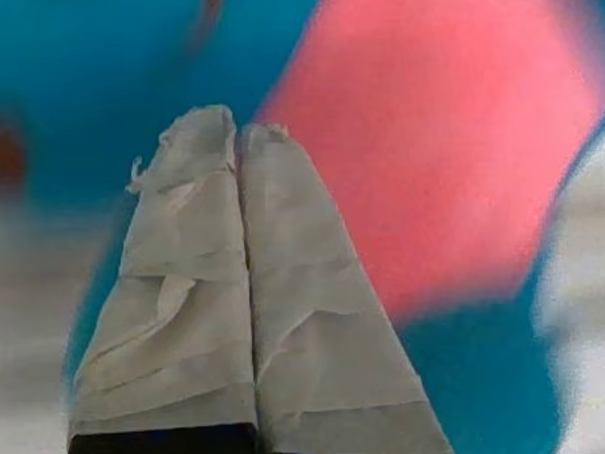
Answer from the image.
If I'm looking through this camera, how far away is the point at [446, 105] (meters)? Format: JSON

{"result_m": 0.171}

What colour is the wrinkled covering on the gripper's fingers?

The wrinkled covering is grey.

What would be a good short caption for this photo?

Taped gripper near a blurry pink and blue object

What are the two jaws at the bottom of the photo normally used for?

Gripping and picking things up

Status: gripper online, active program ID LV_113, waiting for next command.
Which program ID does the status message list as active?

The active program ID is LV_113.

